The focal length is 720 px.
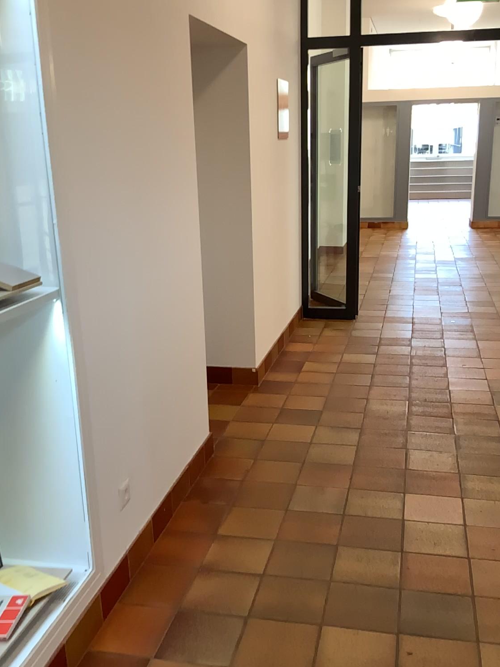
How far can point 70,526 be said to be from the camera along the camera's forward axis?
2.40 m

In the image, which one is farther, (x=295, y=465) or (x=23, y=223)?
(x=295, y=465)

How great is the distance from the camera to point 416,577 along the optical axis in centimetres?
261

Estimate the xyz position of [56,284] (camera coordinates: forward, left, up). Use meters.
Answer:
(2.19, 0.58, 0.15)

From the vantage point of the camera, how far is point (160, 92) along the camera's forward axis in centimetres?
288

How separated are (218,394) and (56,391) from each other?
2.32m

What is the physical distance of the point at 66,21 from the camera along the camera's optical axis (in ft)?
6.90

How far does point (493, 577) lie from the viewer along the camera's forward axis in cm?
259

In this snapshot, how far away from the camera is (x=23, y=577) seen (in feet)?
7.45

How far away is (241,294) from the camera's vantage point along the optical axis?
4647 mm

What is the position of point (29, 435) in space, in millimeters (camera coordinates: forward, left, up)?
(2386, 728, -338)

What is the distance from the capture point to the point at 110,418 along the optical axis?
2.56 meters

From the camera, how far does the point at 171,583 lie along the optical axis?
2623mm

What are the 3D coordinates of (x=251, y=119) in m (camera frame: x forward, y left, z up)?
(4.50, -0.01, 1.33)

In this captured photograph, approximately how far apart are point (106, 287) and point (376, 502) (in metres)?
1.55

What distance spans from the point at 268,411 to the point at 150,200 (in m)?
1.82

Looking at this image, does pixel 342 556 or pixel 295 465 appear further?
pixel 295 465

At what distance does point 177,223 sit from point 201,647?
1.74 meters

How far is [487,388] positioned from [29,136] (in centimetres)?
340

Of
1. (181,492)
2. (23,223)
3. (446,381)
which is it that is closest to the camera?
(23,223)

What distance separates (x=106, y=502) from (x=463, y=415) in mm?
2367

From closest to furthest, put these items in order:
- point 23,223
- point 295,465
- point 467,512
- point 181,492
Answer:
point 23,223, point 467,512, point 181,492, point 295,465

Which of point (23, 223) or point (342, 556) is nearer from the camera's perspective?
point (23, 223)
